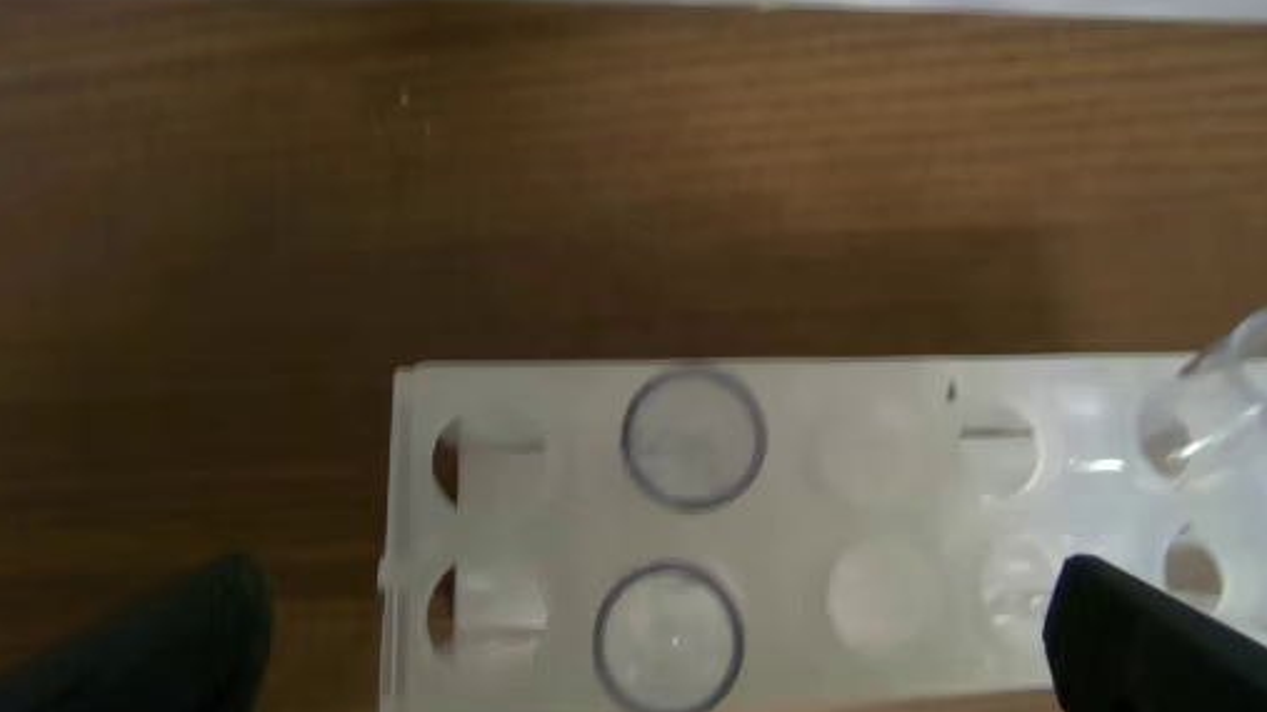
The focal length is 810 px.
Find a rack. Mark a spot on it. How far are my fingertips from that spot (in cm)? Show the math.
Where the fingertips would meet: at (654, 606), depth ≈ 9.6 cm
Rack: at (820, 528), depth ≈ 13.5 cm
Forward = object depth − fingertip depth = 13.5 − 9.6 = 3.9 cm
Right of the fingertips ≈ 2.8 cm
Down from the fingertips ≈ 0.1 cm
Distance = √(forward² + right² + down²) = √(3.9² + 2.8² + 0.1²) = 4.8 cm
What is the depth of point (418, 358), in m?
0.224
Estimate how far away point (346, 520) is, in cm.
20.9
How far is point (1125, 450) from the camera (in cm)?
14.3
